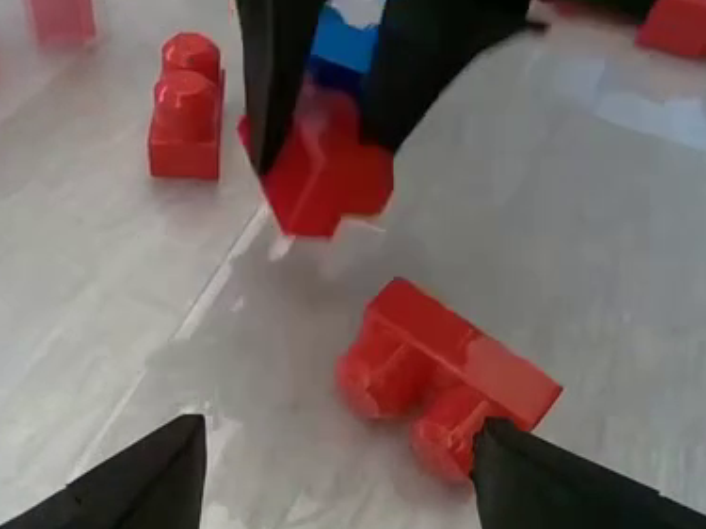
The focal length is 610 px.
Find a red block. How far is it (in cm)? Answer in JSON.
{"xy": [189, 89], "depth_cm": 25.6}
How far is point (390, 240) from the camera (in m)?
0.263
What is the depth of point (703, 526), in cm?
6.6
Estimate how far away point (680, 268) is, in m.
0.268
